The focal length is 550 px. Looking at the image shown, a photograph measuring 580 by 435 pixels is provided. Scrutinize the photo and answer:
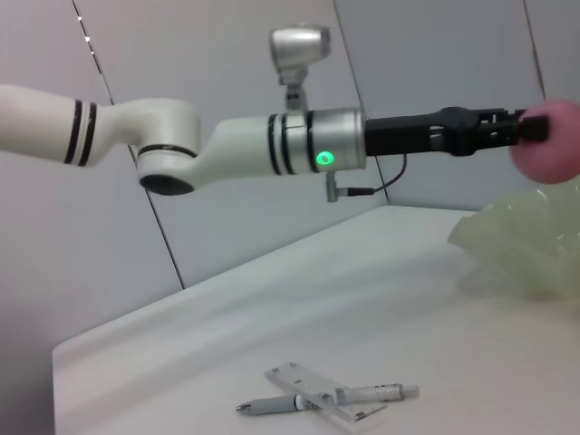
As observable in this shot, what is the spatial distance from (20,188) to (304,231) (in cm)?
44.5

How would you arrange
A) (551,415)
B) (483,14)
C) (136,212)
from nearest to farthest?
(551,415), (483,14), (136,212)

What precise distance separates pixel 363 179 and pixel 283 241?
186 mm

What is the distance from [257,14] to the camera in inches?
34.25

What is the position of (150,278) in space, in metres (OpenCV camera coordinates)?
(-0.228, 0.094, 0.862)

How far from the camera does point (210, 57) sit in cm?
85.2

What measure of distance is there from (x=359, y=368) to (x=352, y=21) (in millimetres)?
613

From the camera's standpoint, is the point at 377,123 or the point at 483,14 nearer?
the point at 377,123

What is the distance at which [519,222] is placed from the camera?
0.595m

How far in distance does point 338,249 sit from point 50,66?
0.484 metres

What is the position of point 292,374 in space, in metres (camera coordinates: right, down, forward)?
(-0.004, 0.140, 0.493)

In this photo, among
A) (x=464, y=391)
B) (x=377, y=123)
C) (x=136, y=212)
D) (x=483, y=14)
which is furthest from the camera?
(x=136, y=212)

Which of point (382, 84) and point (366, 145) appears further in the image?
point (382, 84)

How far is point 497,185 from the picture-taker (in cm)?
74.5

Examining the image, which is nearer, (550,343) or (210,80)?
(550,343)

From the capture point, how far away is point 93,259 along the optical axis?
2.708ft

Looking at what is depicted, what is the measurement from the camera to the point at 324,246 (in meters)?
0.873

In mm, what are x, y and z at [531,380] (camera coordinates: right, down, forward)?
(162, 111, 381)

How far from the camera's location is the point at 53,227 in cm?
79.5

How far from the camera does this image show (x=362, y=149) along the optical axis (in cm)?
46.2

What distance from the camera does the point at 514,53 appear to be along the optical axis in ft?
2.091

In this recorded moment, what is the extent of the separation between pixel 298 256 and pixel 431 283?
0.299 metres

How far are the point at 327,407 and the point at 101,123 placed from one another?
12.61 inches
